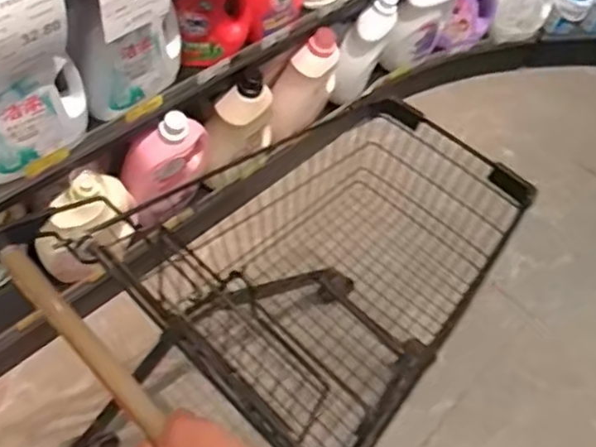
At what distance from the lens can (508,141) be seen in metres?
2.017

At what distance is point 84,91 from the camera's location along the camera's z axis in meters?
1.143

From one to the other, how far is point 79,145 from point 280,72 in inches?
22.67

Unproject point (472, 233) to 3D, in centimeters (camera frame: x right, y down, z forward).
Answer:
(30.6, 1.2, 121.4)

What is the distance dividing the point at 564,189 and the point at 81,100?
1383 millimetres

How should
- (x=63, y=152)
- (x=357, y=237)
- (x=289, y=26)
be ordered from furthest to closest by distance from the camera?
(x=289, y=26) → (x=357, y=237) → (x=63, y=152)

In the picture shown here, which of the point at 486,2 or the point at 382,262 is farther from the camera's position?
the point at 486,2

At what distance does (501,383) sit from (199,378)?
708 millimetres

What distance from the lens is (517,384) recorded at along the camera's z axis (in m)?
1.639

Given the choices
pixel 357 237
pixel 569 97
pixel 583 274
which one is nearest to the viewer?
pixel 357 237

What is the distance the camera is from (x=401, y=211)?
127.4cm

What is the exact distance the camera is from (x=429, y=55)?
6.364ft

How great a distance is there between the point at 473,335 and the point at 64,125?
1.084 metres

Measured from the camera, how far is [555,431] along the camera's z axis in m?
1.598

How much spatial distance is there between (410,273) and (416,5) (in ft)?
2.648

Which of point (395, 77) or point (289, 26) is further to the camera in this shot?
point (395, 77)

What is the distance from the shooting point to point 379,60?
1.727 meters

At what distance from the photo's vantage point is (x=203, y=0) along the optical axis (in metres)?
1.245

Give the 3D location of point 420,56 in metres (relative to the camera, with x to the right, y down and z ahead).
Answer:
(0.353, -0.490, 1.911)

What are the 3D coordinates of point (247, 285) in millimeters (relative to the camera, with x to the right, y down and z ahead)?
(-96, 111, 1228)

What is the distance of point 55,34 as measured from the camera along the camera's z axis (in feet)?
3.099

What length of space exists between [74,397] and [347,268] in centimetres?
65.4

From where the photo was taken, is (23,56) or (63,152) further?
(63,152)
